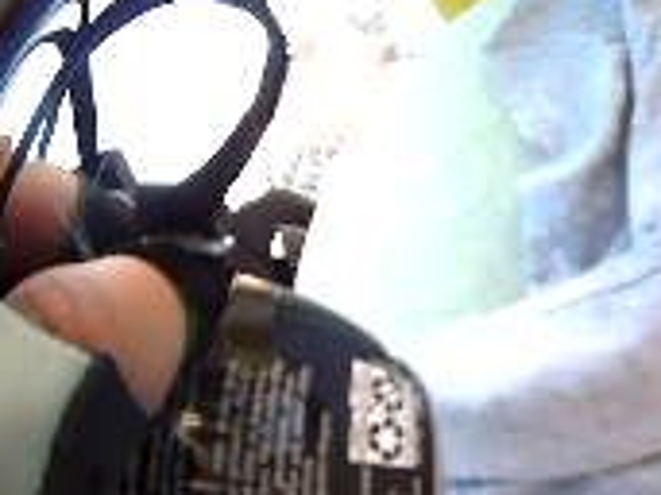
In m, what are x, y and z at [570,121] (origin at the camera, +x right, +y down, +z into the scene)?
(0.135, -0.087, 0.147)

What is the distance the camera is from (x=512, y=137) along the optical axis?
0.19 meters

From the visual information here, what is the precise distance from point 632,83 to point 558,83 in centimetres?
5.5

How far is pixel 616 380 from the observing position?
73 mm

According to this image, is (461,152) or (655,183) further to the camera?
(461,152)

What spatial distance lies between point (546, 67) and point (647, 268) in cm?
18.7

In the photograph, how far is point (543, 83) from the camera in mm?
180

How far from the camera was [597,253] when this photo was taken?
10.6 centimetres

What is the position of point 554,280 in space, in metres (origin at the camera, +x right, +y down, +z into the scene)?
(0.103, 0.012, 0.122)

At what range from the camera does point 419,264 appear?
0.22 m

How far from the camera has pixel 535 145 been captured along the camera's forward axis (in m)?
0.17

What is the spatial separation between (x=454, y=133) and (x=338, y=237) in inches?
6.95

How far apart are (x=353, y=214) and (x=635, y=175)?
0.28m

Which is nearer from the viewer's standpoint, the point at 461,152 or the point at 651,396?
the point at 651,396

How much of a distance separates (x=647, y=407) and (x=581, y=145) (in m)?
0.14

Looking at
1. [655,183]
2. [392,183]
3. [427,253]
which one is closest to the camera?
[655,183]

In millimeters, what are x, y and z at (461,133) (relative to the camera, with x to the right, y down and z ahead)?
(99, -97, 236)

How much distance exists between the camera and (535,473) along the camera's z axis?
0.09 meters

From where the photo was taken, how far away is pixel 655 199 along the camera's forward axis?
0.279ft

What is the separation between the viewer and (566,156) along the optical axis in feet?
0.46

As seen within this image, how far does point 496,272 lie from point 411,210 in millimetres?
108

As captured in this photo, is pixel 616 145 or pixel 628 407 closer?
pixel 628 407

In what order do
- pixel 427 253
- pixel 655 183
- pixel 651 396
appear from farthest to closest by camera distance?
pixel 427 253, pixel 655 183, pixel 651 396
